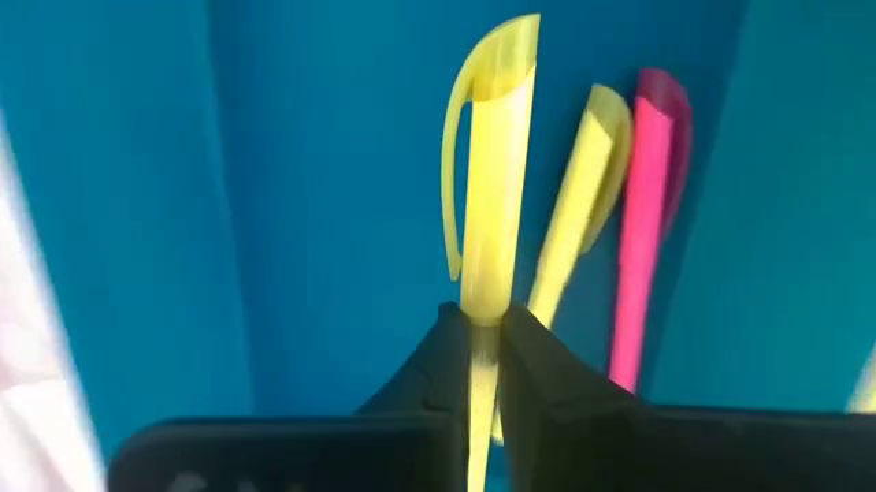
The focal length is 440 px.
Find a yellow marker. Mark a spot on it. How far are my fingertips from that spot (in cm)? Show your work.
Where the fingertips would meet: at (476, 324), depth ≈ 10.9 cm
Yellow marker: at (600, 151), depth ≈ 13.5 cm
Ahead = object depth - fingertip depth = 13.5 - 10.9 = 2.6 cm
Right of the fingertips ≈ 4.0 cm
Down from the fingertips ≈ -4.8 cm
Total distance = √(ahead² + right² + down²) = √(2.6² + 4.0² + (-4.8)²) = 6.8 cm
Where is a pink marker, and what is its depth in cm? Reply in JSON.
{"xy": [661, 142], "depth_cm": 13.0}
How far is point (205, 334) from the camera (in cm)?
16.0
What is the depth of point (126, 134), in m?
0.120
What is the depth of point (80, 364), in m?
0.108
